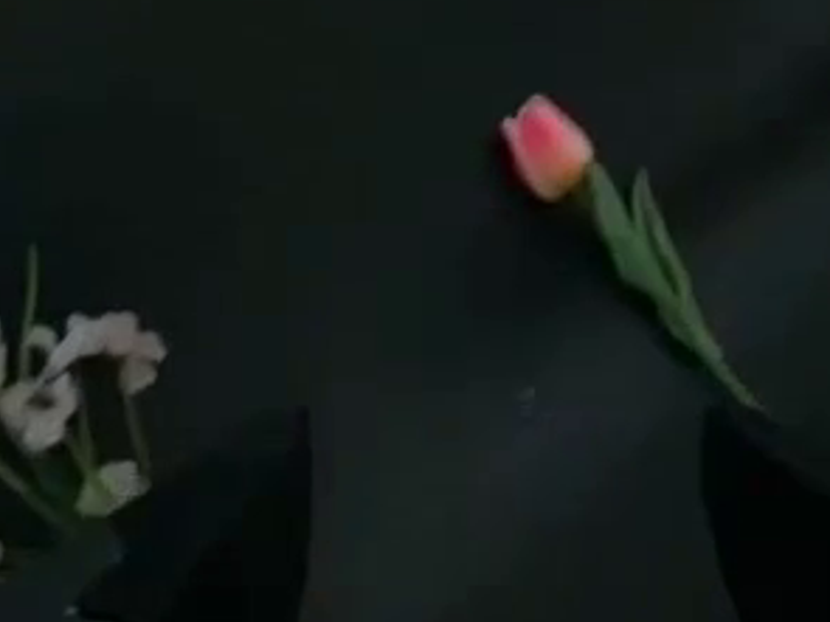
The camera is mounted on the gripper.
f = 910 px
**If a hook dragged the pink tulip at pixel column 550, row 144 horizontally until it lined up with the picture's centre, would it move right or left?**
left

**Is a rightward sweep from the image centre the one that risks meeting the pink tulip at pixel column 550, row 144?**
yes

